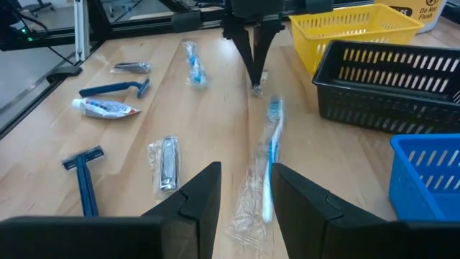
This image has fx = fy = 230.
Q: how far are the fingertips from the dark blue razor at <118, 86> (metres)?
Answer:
0.319 meters
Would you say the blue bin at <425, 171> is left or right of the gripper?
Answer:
right
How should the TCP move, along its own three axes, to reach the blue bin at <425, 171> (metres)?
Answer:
0.139 meters right, 0.034 meters down, 0.057 meters forward
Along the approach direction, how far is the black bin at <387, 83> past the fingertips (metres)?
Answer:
0.209 meters
